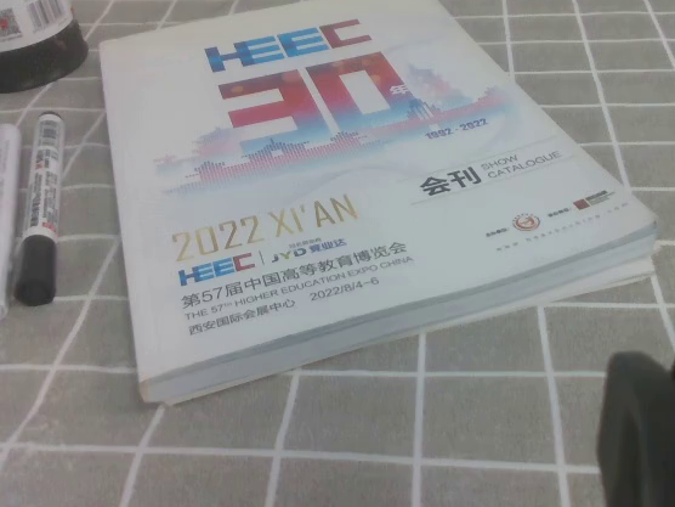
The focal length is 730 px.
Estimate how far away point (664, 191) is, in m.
0.347
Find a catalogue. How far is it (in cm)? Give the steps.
Location: (364, 181)
Endpoints: (120, 227), (556, 125)
Size in the image = sqrt((556 - 120)**2 + (227 - 125)**2) = 448 px
Physical size ~ 21.1 cm
Depth = focal length * physical size / size in the image = 730 * 21.1 / 448 = 34.4 cm
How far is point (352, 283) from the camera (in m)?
0.290
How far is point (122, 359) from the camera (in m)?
0.287
